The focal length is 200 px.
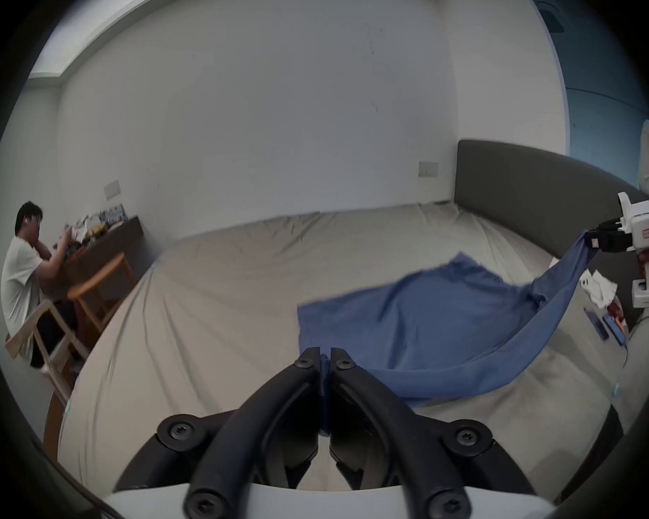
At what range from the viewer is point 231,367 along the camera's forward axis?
366 millimetres

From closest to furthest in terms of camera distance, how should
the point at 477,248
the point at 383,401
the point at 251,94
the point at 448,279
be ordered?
the point at 383,401 < the point at 448,279 < the point at 477,248 < the point at 251,94

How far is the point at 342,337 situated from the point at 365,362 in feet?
0.28

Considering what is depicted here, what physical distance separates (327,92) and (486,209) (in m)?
1.19

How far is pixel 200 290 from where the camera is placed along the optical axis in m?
0.61

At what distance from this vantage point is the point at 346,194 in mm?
1193

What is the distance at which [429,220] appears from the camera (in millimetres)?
1001

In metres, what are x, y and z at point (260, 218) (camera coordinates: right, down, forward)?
(-0.385, -0.247, 1.167)

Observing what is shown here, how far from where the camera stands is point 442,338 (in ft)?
1.23

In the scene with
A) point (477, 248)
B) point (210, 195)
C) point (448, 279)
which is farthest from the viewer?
point (210, 195)

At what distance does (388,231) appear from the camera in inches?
35.26

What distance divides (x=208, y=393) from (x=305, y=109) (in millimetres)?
1251

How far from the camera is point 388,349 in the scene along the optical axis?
1.235ft

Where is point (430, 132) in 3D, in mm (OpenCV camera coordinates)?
(704, -852, 1058)

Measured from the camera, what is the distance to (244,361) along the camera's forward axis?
0.38m

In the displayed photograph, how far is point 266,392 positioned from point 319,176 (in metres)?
1.18

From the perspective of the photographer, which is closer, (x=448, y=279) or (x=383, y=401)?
(x=383, y=401)

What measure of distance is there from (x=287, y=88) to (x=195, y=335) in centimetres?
119.7

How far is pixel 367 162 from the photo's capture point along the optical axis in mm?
1116

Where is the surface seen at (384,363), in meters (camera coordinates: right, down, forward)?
(0.114, 0.201, 0.346)

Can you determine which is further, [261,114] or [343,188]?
[343,188]

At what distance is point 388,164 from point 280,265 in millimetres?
934
